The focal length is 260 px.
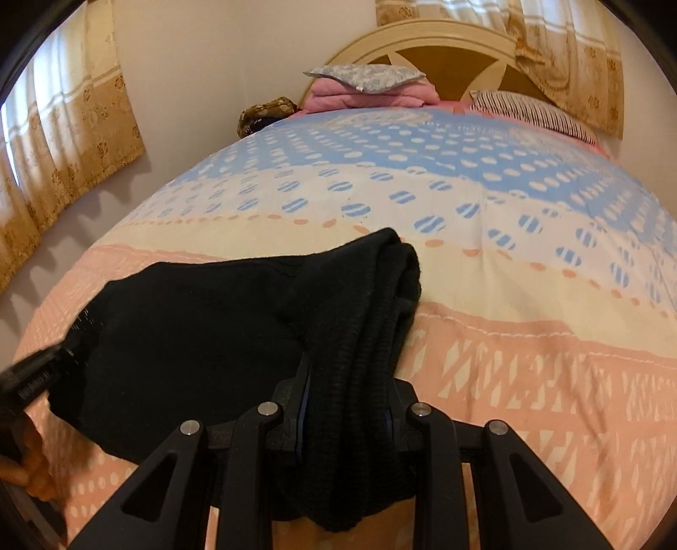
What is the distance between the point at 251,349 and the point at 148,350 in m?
0.083

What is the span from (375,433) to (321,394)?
0.025 metres

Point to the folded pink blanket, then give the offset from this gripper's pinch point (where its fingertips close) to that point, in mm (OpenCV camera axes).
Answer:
(363, 99), offset (93, -824, 720)

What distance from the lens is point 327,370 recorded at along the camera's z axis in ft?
0.319

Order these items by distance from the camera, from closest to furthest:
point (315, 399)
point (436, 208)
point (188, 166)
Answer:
1. point (315, 399)
2. point (436, 208)
3. point (188, 166)

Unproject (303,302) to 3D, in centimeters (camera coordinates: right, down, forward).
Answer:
(-2.0, 0.6, 13.8)

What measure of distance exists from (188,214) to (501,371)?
411mm

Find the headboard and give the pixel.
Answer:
(444, 42)

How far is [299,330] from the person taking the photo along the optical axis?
0.439 feet

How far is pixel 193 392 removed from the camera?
0.118m

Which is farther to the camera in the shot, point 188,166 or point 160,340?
point 188,166

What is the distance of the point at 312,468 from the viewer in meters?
0.073

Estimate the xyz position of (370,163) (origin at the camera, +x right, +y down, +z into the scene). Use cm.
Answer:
(4.3, -18.4, 34.0)

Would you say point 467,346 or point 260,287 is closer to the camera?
point 467,346

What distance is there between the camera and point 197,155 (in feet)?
4.265

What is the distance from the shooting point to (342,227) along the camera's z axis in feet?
0.743

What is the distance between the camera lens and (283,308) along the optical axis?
0.143m

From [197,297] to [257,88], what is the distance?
6.331 ft

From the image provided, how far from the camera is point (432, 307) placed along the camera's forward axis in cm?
15.5
